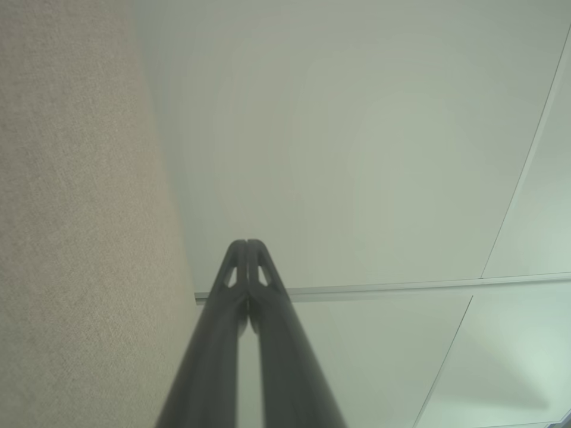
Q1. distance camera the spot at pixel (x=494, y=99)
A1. 641 millimetres

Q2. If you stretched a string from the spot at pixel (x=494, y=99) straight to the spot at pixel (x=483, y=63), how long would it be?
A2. 77 millimetres

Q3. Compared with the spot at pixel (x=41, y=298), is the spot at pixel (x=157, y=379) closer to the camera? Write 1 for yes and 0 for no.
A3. 0

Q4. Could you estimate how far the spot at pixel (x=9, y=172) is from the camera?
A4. 143 millimetres

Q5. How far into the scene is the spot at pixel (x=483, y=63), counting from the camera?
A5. 613 millimetres

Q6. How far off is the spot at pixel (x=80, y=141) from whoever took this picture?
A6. 208 millimetres

